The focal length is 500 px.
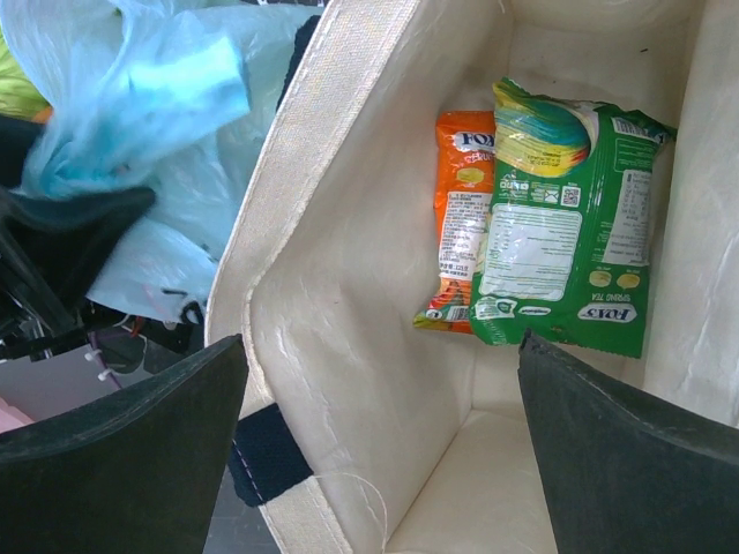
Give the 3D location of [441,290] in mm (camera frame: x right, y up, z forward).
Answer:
(49, -9, 335)

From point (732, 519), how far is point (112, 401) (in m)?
0.100

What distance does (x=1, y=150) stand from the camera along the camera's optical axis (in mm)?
238

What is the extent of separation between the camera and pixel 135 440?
8.6cm

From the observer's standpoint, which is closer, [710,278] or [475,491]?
[710,278]

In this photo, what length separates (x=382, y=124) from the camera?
0.755ft

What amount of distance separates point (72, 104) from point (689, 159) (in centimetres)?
28.0

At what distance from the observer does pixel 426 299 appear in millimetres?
361

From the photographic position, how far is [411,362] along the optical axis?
0.333 metres

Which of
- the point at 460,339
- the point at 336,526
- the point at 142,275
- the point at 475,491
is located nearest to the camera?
the point at 336,526

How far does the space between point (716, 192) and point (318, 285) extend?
0.185 metres

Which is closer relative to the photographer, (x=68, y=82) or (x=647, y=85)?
(x=68, y=82)

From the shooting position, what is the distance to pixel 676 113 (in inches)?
13.09

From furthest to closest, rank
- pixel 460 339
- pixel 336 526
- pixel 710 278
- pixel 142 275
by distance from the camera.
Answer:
1. pixel 460 339
2. pixel 142 275
3. pixel 336 526
4. pixel 710 278

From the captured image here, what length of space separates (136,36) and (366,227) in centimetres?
14.9

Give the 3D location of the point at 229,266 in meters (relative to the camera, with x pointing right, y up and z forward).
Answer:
(-0.056, 0.004, 0.202)

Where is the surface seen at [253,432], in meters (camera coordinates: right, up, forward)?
(-0.051, -0.068, 0.220)

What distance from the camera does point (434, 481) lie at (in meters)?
0.317

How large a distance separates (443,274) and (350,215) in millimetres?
87

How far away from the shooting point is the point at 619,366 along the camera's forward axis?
37.4cm

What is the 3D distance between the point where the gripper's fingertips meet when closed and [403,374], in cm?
17.2

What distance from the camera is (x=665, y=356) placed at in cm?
20.0

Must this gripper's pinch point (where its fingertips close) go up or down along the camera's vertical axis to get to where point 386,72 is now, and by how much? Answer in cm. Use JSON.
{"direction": "up", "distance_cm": 9.5}

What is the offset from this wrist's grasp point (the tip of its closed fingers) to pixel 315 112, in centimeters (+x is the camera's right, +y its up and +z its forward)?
(-2.3, 8.0, 3.2)

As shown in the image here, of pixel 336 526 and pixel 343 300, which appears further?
pixel 343 300

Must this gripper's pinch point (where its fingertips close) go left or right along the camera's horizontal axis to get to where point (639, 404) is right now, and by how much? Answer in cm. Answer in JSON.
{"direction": "right", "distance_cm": 4.7}

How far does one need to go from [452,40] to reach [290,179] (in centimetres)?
11.6
